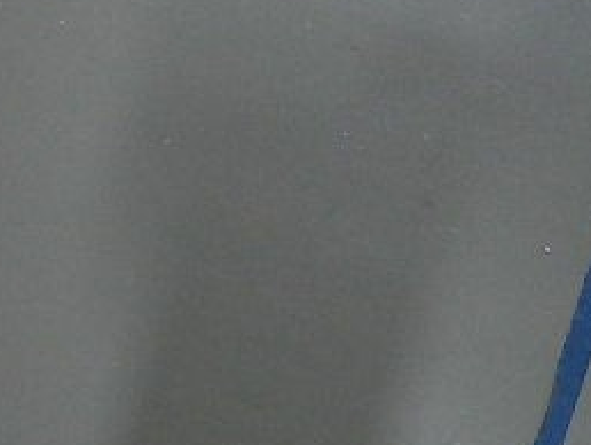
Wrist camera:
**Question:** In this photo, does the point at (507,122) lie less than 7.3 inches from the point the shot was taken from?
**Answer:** No.

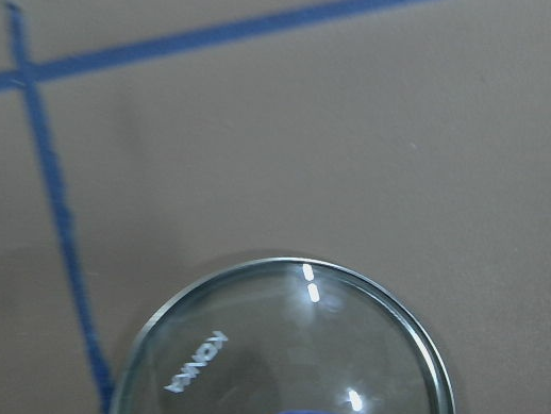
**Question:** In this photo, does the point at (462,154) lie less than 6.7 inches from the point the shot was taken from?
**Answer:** No.

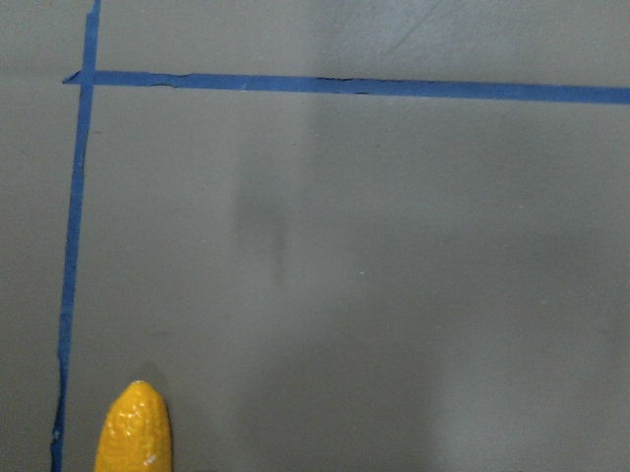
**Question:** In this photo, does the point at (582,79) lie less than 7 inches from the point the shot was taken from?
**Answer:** No.

